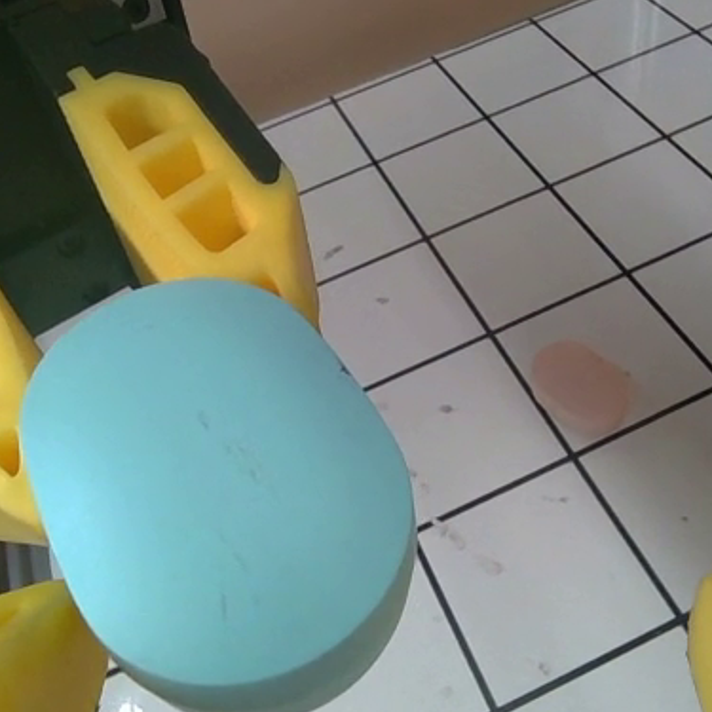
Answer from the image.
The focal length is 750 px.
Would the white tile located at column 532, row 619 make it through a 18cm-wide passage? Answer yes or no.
Yes
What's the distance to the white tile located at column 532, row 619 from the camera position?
0.37m
